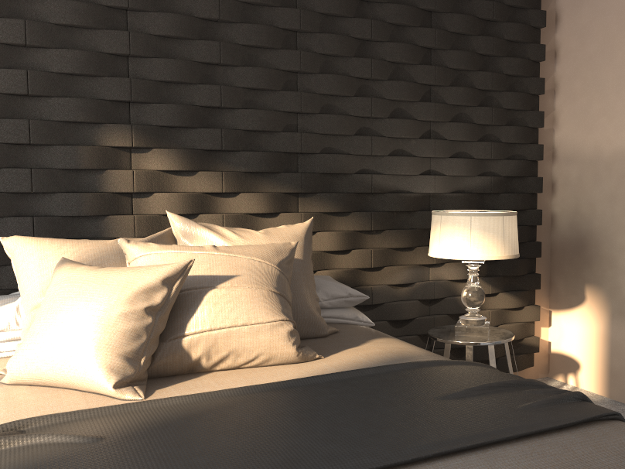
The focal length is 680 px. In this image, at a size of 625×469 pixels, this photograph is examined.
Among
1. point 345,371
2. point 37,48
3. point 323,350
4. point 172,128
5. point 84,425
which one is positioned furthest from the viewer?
point 172,128

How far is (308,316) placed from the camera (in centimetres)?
267

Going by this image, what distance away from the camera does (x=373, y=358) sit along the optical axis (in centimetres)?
237

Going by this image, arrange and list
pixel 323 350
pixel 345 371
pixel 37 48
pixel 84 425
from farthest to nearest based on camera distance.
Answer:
pixel 37 48, pixel 323 350, pixel 345 371, pixel 84 425

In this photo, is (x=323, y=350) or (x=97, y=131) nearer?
(x=323, y=350)

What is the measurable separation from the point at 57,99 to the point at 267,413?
1.85 m

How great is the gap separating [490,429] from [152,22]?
7.70 feet

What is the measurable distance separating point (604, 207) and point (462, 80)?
111 centimetres

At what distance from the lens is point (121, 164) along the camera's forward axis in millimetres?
3117

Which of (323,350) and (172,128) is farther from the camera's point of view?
(172,128)

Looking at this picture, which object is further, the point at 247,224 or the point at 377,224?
the point at 377,224

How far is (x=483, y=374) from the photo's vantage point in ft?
6.96

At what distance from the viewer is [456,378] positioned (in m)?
2.05

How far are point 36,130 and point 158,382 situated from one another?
1.36 meters

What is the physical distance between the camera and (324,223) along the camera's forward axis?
352 cm

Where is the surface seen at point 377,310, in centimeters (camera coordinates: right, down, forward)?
(35, 41, 368)

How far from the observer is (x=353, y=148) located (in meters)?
3.55

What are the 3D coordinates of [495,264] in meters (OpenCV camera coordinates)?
(1.10, 0.18, 3.99)

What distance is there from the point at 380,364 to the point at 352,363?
99 millimetres

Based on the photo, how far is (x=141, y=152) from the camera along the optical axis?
3.15m

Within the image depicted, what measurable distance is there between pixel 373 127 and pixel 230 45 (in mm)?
852

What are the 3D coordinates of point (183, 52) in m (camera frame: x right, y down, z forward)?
(-0.58, -0.83, 3.19)

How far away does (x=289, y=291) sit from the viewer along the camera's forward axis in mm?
2484
